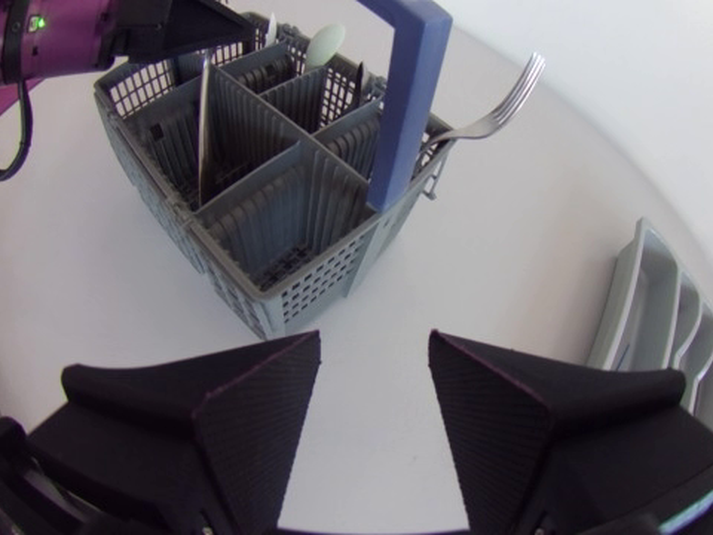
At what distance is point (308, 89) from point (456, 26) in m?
0.536

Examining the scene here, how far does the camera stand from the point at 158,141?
0.639ft

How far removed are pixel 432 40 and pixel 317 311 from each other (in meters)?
0.187

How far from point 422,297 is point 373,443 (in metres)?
0.120

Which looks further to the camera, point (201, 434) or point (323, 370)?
point (323, 370)

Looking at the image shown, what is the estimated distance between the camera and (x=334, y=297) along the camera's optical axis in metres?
0.243

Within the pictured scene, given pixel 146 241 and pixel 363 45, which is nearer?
pixel 146 241

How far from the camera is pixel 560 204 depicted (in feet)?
1.145

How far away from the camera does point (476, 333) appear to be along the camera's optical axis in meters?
0.262

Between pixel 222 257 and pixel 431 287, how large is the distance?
0.183 m

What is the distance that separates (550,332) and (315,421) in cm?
22.0

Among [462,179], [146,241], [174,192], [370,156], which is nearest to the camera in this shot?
[174,192]

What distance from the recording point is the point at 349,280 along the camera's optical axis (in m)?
0.221

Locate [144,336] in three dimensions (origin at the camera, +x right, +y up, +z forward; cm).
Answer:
(-16.0, -5.4, 21.6)

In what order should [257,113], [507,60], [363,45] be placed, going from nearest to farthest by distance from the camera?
[257,113] → [363,45] → [507,60]

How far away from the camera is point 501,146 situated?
37.2 centimetres

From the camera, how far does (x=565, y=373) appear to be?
0.213 feet

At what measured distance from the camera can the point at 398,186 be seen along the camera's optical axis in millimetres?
139

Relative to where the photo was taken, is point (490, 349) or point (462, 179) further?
point (462, 179)

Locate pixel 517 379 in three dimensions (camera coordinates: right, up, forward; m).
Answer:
(0.034, -0.025, 0.064)

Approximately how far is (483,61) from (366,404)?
0.556 m

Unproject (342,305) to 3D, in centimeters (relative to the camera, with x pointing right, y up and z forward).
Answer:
(-1.1, -2.9, 25.4)

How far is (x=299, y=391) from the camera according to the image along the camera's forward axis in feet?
0.337
